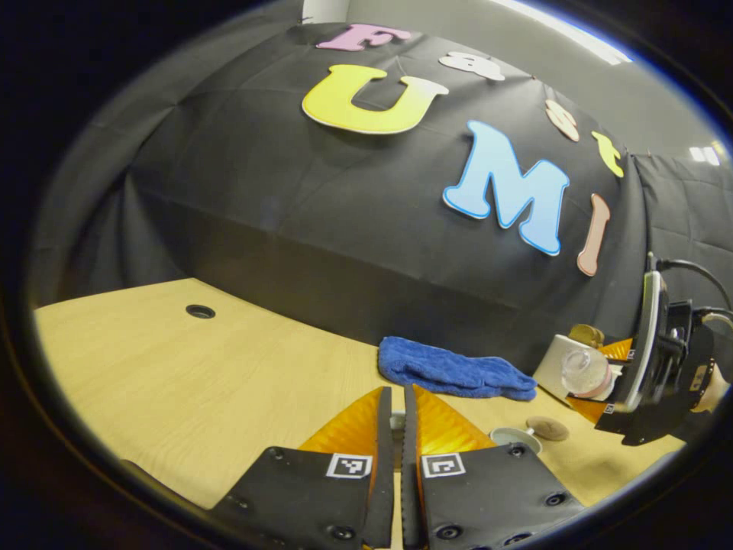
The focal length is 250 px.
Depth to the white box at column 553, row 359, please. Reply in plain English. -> The estimated depth of the white box at column 553, row 359 from the camera is 46.3 cm.
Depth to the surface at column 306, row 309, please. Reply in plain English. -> The estimated depth of the surface at column 306, row 309 from the camera is 51.9 cm.
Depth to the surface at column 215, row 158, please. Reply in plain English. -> The estimated depth of the surface at column 215, row 158 from the camera is 46.1 cm.
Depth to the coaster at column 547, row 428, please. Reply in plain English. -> The estimated depth of the coaster at column 547, row 428 from the camera is 24.1 cm.
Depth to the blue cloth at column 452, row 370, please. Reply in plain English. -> The estimated depth of the blue cloth at column 452, row 370 from the camera is 40.3 cm.
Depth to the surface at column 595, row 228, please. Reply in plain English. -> The estimated depth of the surface at column 595, row 228 from the camera is 53.4 cm.
